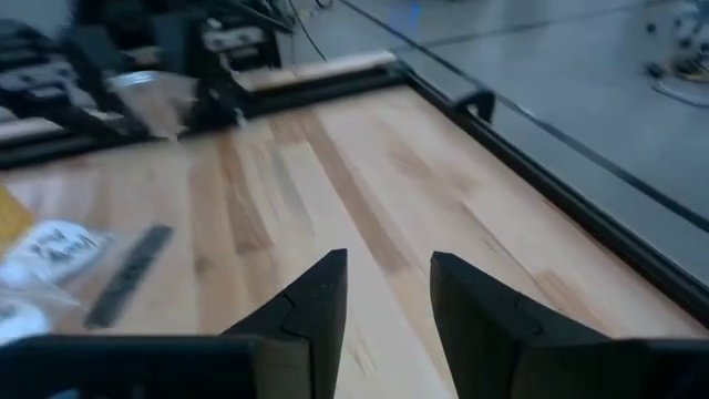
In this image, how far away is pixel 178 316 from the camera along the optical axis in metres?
0.330

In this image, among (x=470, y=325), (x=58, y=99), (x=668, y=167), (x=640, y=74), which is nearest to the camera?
(x=470, y=325)

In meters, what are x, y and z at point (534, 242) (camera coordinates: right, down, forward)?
(0.191, 0.044, 0.380)

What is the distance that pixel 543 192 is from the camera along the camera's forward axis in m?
0.433

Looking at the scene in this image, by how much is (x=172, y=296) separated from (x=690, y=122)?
2930 mm

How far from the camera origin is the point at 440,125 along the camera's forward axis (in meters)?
0.563

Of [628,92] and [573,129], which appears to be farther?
[628,92]

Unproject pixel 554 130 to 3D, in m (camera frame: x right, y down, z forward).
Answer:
(1.209, -0.426, 2.163)

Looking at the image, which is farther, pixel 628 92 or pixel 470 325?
pixel 628 92

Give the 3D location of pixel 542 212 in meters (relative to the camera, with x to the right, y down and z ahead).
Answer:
(0.216, 0.013, 0.412)

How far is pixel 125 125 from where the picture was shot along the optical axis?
55.4cm

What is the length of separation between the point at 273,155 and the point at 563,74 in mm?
2918

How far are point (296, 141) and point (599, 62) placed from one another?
3.256m

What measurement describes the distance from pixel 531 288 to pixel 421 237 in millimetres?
116

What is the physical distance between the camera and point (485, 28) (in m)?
3.543

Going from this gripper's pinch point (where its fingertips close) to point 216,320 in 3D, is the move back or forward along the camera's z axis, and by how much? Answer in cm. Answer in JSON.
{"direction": "forward", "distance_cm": 21.5}

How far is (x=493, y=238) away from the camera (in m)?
0.386

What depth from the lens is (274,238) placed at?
398 mm

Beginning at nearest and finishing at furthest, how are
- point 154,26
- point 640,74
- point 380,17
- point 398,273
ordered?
point 154,26 → point 398,273 → point 640,74 → point 380,17

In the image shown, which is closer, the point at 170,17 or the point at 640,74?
the point at 170,17

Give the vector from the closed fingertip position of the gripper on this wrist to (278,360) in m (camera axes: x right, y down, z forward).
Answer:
(-0.020, 0.001, -0.066)

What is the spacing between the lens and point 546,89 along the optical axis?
8.396 feet

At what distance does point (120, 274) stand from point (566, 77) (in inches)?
123.48

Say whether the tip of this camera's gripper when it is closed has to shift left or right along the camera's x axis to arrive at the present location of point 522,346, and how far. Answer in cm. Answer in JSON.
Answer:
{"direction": "right", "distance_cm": 1.7}

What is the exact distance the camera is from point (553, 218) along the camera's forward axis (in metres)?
0.404

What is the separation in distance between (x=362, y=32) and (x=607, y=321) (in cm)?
369.4

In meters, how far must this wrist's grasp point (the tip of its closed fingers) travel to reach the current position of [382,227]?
0.295
